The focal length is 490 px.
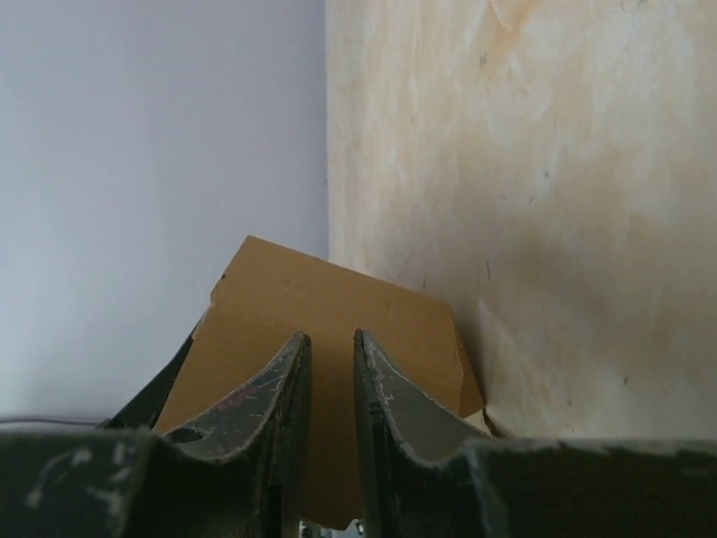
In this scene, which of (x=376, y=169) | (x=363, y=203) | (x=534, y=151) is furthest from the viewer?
(x=363, y=203)

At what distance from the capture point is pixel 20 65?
0.662 m

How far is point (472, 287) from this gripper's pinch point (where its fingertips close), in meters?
0.094

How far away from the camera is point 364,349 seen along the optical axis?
0.403 ft

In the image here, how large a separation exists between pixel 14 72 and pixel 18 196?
186 mm

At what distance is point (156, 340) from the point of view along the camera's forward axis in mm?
894

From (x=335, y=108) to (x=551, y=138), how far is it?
50.9 centimetres

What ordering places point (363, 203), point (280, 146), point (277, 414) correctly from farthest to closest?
1. point (280, 146)
2. point (363, 203)
3. point (277, 414)

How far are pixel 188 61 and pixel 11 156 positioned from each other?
30.7 cm

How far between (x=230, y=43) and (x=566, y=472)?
77.0 centimetres

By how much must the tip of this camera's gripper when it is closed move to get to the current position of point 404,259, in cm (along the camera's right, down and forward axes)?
(4.0, -2.8, 18.4)

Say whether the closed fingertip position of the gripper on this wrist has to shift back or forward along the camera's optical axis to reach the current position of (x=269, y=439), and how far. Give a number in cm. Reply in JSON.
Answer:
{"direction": "back", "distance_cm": 7.9}

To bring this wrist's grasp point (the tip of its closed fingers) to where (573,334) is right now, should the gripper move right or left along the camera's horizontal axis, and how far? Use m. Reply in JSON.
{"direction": "right", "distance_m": 0.072}

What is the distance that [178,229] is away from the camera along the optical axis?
2.656 feet

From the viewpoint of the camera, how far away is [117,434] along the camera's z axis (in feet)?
0.109

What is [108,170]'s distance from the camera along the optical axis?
746 mm

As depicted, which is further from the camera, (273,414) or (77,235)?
(77,235)

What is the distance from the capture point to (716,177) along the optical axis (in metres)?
0.095

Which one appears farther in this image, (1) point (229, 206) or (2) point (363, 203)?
(1) point (229, 206)

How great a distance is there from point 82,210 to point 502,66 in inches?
30.41

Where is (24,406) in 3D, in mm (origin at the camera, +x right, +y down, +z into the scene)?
(-649, 266, 911)

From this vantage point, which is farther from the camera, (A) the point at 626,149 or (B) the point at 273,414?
(A) the point at 626,149

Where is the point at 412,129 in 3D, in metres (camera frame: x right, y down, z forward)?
(0.032, -0.084, 0.293)

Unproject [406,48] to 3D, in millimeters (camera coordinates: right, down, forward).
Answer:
(29, -134, 296)

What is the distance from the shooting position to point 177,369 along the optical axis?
0.229m

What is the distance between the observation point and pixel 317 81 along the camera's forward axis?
2.410 feet

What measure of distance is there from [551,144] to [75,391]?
1.021m
